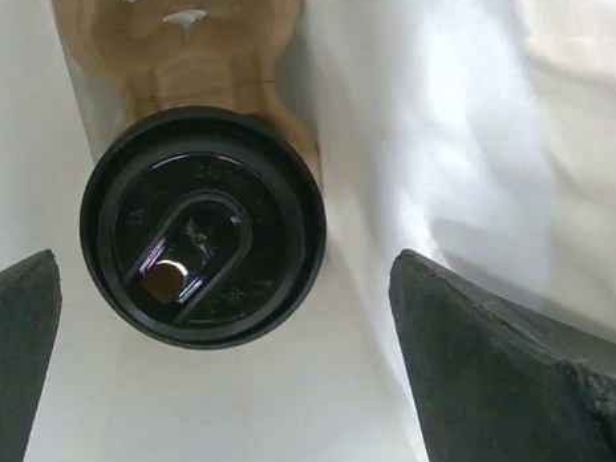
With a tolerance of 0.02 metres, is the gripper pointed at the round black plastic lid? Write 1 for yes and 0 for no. 0
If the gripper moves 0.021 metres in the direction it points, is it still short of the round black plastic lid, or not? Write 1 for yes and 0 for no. 1
